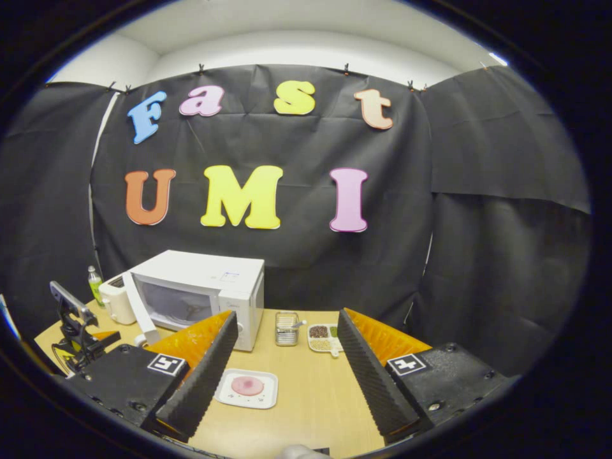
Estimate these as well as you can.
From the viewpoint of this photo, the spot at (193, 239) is 0.795 meters away.
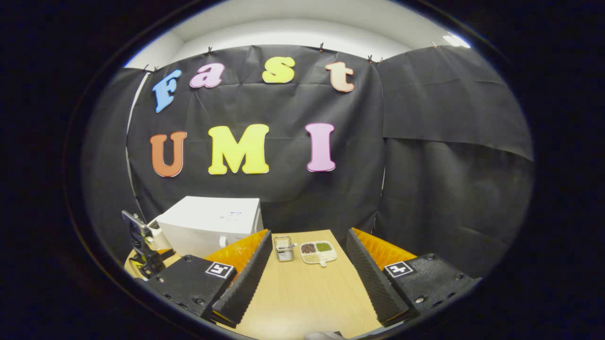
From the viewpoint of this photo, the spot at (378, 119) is 0.836 meters away.
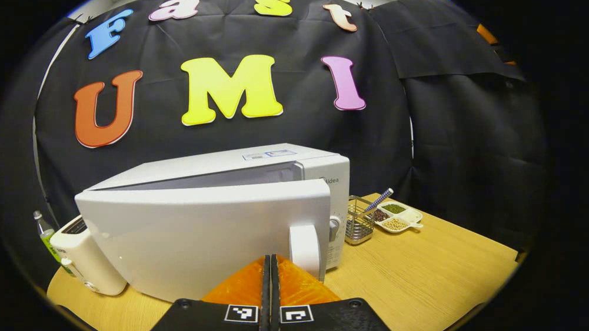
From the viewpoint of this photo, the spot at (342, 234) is 0.280 meters away.
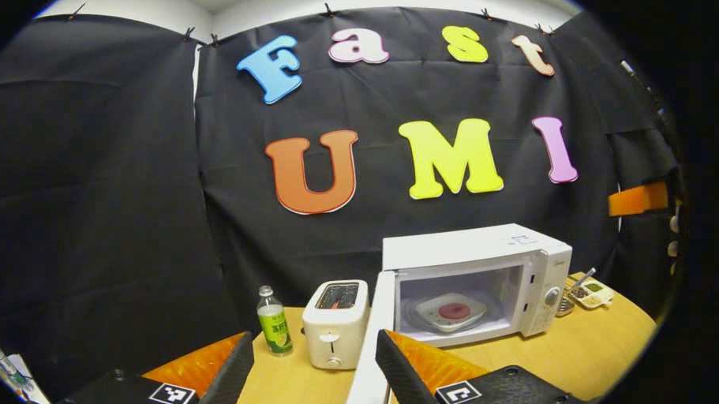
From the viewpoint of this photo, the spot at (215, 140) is 0.738 meters away.
